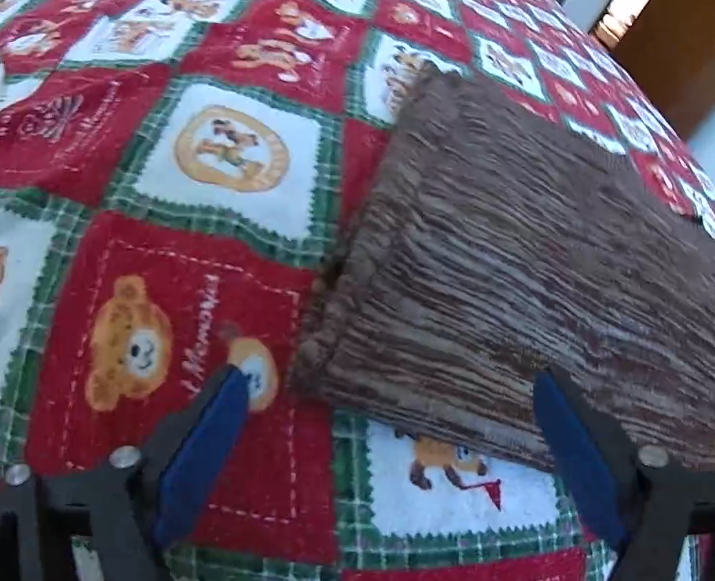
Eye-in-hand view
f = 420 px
- I want to know how far pixel x=197, y=344 is from the camera. In cm, please. No need to be exact.
- Around 12 centimeters.
- depth from camera for the garment @ x=538, y=270
In cm, please. No need to be exact.
- Around 18 centimeters.
- So is pixel x=265, y=205 further from the camera than 30 centimeters, would you say?
- No.
- the depth at pixel x=506, y=224? In cm, please. No need to be exact.
- Around 19 centimeters.
